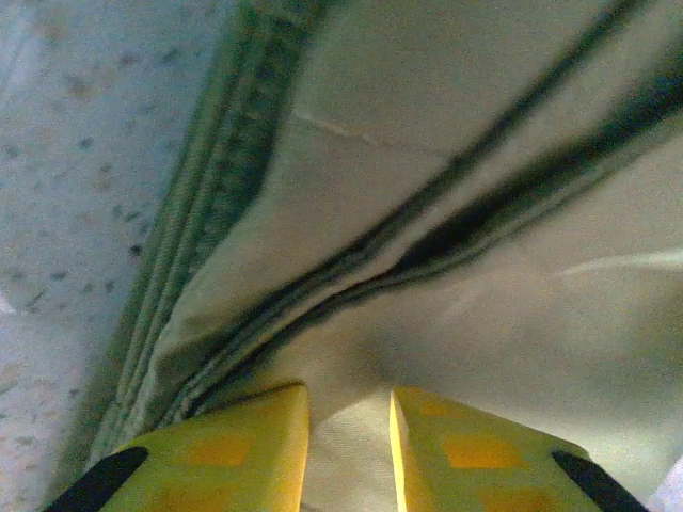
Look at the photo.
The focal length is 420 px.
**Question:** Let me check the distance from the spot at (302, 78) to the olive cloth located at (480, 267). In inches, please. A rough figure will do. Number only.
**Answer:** 2

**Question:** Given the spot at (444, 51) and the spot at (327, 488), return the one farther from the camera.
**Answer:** spot at (327, 488)

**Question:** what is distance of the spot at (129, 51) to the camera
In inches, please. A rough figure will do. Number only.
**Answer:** 2

